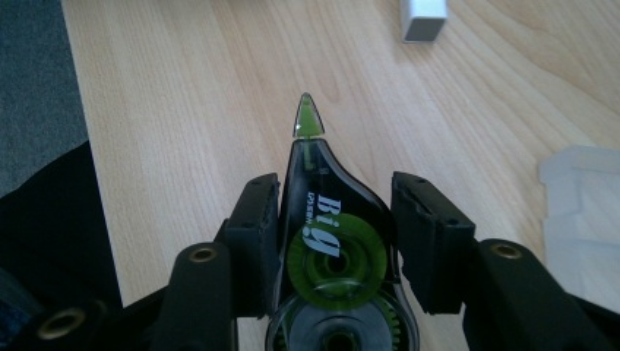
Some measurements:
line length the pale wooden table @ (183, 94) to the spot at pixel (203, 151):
3.6 cm
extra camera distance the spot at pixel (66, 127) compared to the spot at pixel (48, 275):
65.5 cm
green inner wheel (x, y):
(332, 242)
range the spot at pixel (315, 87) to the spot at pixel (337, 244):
11.2 cm
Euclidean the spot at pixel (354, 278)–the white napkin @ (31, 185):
not in frame
